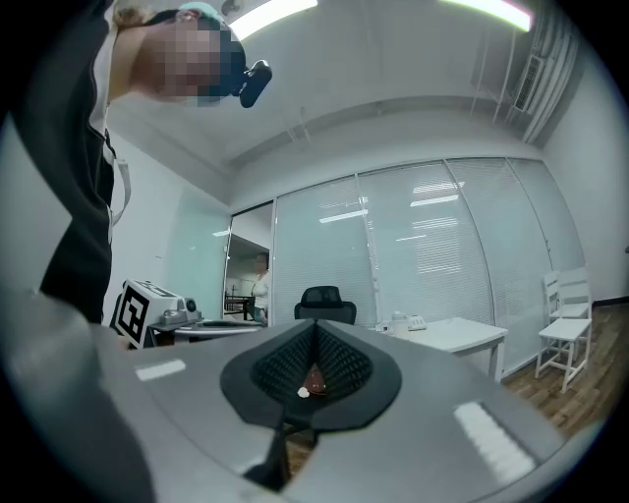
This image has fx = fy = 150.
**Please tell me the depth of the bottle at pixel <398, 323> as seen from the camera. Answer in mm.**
706

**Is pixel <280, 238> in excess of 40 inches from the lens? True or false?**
true

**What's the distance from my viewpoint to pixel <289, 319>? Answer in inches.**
56.6

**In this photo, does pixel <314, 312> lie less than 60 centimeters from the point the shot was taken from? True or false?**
false

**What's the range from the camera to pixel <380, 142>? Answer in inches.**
61.8

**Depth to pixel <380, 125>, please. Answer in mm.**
1639

